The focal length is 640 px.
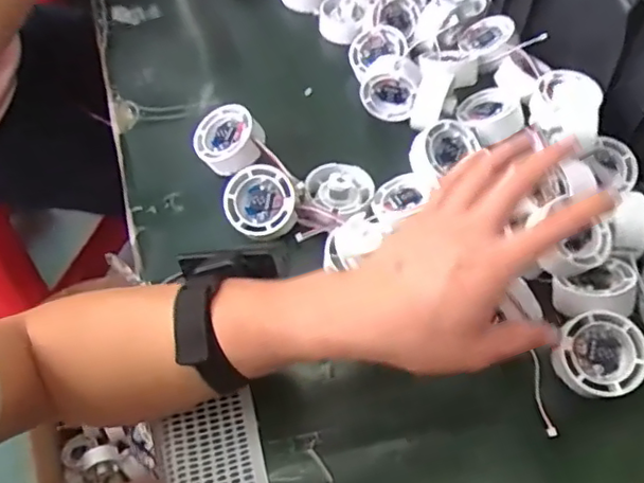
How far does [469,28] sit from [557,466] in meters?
0.423

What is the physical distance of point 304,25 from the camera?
693 millimetres

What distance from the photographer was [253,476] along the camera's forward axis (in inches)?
15.29

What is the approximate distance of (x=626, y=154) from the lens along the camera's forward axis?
51.5 cm

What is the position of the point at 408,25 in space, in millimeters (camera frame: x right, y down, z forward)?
(84, -209, 623)

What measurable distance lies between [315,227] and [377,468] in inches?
7.37

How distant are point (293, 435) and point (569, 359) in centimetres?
18.4

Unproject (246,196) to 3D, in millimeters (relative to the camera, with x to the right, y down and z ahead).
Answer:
(-58, -35, 494)

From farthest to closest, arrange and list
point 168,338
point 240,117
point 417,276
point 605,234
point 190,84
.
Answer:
point 190,84 → point 240,117 → point 605,234 → point 168,338 → point 417,276

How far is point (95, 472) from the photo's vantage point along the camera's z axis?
959 millimetres

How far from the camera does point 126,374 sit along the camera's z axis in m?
0.398

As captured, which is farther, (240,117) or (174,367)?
(240,117)

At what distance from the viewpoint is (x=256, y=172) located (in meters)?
0.490

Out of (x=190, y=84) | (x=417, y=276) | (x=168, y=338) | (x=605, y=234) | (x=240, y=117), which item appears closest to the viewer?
(x=417, y=276)

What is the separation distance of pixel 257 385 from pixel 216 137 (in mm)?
222

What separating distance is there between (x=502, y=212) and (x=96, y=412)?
276mm

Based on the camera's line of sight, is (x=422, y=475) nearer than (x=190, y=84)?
Yes

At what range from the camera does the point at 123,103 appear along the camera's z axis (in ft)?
1.942

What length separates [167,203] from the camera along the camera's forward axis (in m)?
0.518

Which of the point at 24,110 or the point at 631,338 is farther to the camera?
the point at 24,110

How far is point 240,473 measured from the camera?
39.0 centimetres

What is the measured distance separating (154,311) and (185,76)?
1.203ft

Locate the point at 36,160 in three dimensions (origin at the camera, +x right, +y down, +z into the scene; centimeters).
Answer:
(-38.6, -11.0, 86.7)
